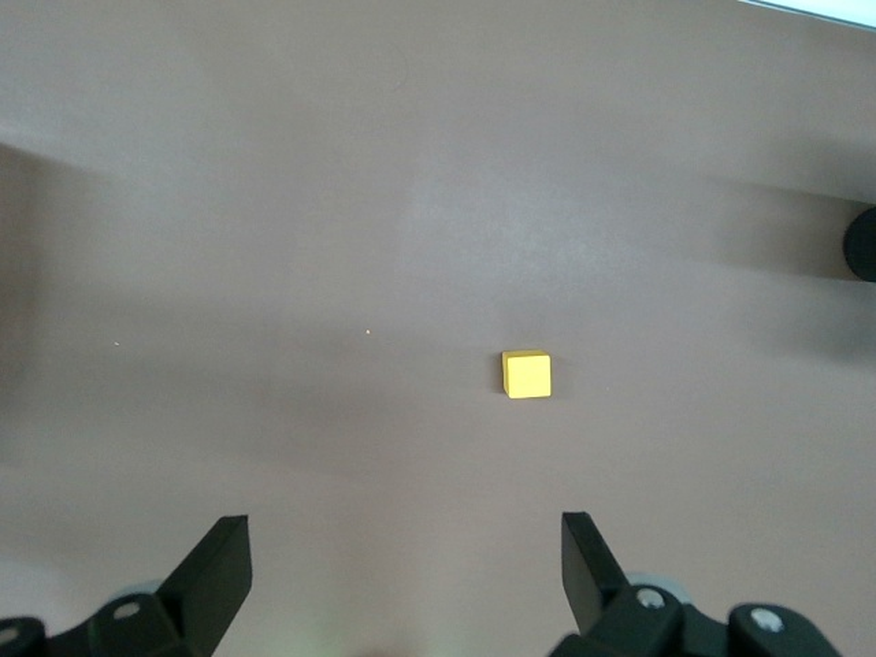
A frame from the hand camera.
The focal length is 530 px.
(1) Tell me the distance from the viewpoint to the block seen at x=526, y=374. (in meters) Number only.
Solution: 0.624
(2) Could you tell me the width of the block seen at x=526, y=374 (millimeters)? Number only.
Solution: 58
